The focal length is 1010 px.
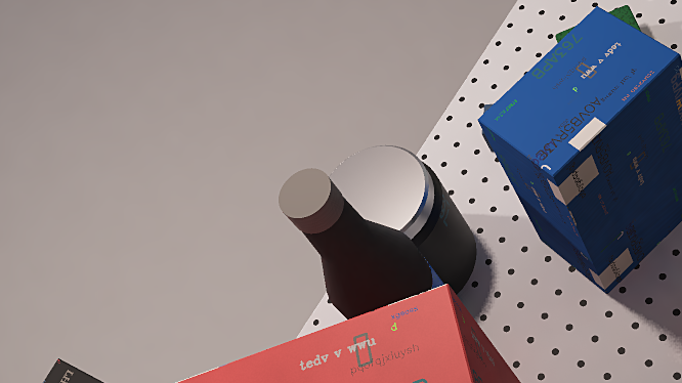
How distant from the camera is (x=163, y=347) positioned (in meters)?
1.93

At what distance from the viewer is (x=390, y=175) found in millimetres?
674

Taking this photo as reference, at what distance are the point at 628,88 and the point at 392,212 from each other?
173 mm

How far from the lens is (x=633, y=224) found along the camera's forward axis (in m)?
0.65

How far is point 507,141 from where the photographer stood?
1.916 ft

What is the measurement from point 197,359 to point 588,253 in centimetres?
135.2

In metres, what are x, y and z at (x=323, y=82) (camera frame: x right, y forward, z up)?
(-0.037, 2.120, 0.228)

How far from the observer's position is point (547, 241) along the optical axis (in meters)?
0.70

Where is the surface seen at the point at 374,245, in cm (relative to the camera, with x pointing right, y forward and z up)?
(1.8, 56.2, -3.0)

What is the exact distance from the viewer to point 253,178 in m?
2.06

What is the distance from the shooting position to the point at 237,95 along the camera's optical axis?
2203 mm

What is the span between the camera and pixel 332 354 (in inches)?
19.32

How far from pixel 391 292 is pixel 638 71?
0.618 feet

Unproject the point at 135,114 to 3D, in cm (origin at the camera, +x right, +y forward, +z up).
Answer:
(-46.3, 230.6, 17.4)

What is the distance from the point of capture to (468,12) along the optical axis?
80.88 inches

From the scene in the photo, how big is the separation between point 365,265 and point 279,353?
82mm
